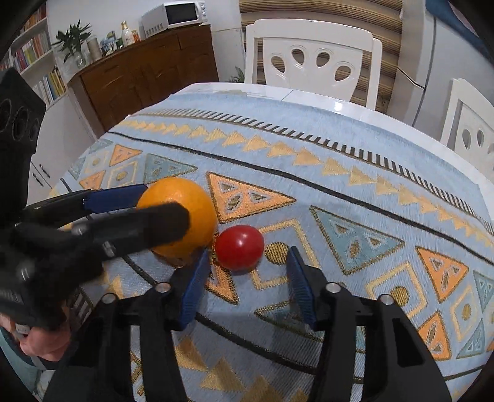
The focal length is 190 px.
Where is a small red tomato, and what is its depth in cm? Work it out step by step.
Position in the image: (239, 247)
Edges: (215, 250), (264, 244)
Size in pixels = √((264 - 215)² + (250 - 244)²) = 49 px
True size ≈ 3.1 cm
Depth = focal length · true size / size in pixels = 190 · 3.1 / 49 = 12.0 cm
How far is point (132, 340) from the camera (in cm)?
9.4
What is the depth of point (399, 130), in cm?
22.8
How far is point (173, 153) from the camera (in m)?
0.204
